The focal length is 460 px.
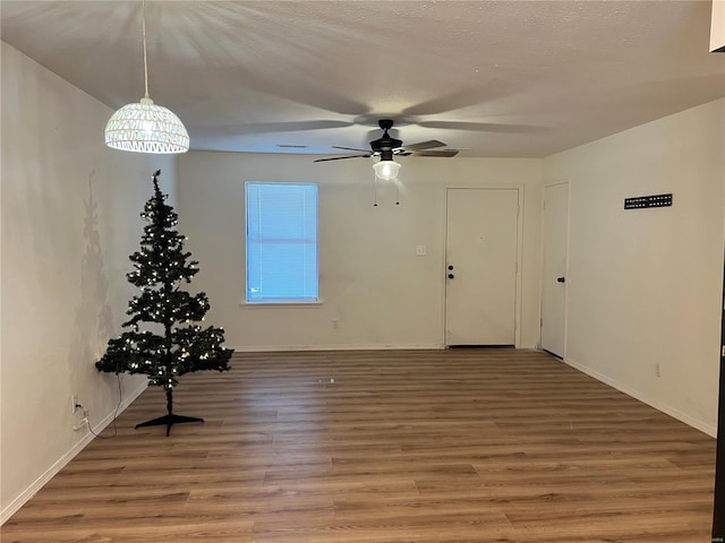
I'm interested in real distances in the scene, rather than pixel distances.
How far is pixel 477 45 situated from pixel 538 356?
4.27 metres

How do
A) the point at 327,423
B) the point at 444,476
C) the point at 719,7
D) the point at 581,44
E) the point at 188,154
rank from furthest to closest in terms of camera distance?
the point at 188,154 > the point at 327,423 > the point at 444,476 > the point at 581,44 > the point at 719,7

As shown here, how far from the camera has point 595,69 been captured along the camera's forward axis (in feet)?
8.98

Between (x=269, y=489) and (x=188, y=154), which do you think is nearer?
(x=269, y=489)

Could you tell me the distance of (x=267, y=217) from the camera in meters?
5.75

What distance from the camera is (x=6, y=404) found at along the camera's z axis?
237 cm

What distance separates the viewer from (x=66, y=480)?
275 centimetres

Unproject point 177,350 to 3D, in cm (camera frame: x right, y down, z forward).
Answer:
(-137, 58, 341)

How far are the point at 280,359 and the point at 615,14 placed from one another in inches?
181

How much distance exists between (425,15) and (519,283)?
4.58m

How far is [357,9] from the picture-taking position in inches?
79.5

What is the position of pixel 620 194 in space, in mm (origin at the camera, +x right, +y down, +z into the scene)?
(2479, -747, 4422)

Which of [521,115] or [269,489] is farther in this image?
[521,115]

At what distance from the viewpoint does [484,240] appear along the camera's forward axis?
6023 millimetres

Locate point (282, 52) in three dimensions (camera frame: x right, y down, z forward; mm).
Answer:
(-434, -1191, 2498)

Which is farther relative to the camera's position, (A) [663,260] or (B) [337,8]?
(A) [663,260]

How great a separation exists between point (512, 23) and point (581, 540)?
250 centimetres

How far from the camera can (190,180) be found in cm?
557

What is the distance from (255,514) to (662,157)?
411 centimetres

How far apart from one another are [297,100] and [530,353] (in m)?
4.29

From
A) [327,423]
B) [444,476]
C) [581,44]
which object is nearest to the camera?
[581,44]

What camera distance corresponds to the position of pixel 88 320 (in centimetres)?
327

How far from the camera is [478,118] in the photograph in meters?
3.89
